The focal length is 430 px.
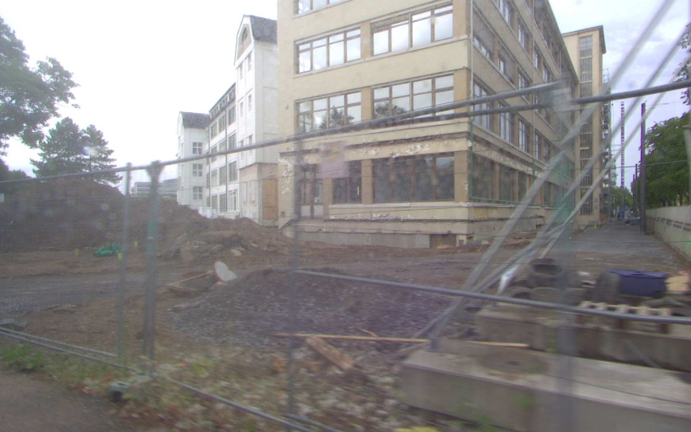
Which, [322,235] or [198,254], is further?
[322,235]

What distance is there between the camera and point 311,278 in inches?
283

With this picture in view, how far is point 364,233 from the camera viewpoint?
85.7ft

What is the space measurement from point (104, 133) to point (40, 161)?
36.2 feet

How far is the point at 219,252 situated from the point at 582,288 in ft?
38.3

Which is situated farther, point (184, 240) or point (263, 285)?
point (184, 240)

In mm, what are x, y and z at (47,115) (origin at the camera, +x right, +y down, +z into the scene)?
(-12950, -4209, 19041)

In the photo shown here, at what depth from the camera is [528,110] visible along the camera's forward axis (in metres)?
2.01

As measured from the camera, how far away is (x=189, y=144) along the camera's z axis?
8026 cm

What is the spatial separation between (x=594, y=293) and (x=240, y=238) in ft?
39.2

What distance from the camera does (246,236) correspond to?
18.0m

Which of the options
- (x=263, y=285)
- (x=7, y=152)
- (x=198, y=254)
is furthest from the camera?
(x=7, y=152)

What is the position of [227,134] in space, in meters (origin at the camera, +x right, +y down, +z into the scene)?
(-17.84, -11.87, 65.83)

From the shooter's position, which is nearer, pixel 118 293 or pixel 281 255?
pixel 118 293

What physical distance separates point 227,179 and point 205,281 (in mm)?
60217

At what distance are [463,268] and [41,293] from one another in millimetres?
10250

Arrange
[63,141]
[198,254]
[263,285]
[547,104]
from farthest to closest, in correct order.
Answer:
[63,141] → [198,254] → [263,285] → [547,104]

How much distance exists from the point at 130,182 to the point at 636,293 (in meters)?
6.41

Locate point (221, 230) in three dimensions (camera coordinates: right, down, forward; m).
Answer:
(-5.26, 0.57, 18.43)

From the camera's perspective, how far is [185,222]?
64.7ft

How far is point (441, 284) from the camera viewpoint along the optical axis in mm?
9313

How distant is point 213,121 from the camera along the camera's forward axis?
7540 centimetres

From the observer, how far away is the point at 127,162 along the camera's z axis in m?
4.26
